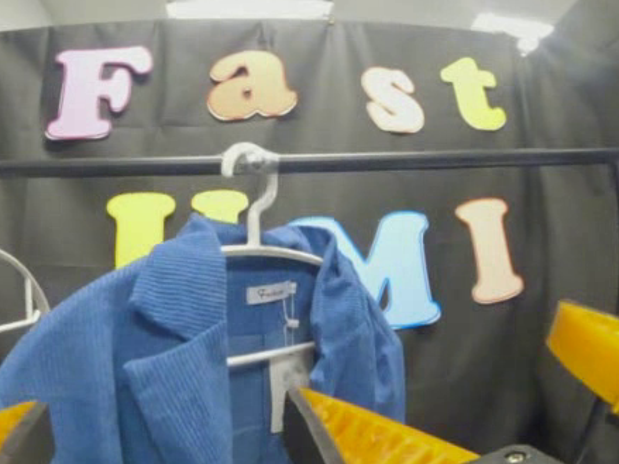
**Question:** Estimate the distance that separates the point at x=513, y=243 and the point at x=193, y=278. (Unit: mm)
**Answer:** roughly 1025 millimeters

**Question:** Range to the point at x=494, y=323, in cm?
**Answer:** Close to 109.0 centimeters.

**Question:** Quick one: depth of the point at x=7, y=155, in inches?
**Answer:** Depth: 37.9 inches.

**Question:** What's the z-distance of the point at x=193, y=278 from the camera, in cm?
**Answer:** I'd say 30.0 centimeters.

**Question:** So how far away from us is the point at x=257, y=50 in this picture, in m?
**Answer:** It's 1.181 meters away.

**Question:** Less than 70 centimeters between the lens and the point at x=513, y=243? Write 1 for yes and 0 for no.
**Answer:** 0

